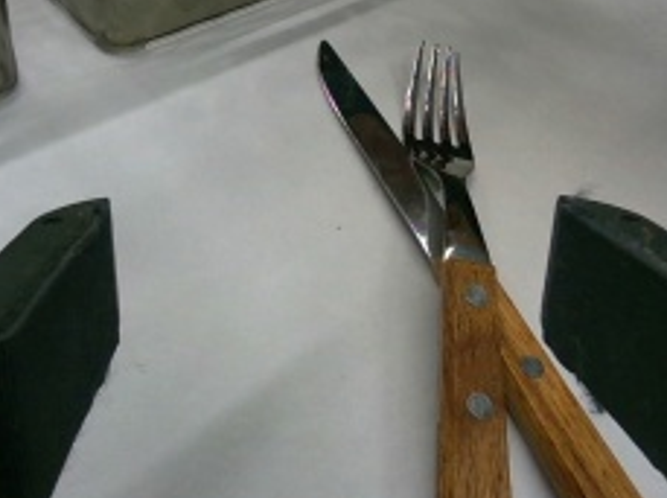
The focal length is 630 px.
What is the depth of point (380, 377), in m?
0.159
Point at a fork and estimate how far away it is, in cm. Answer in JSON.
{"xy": [499, 374], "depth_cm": 14.6}
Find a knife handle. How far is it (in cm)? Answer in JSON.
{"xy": [473, 461], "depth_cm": 13.3}
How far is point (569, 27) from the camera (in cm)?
28.9
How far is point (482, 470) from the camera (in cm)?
13.3
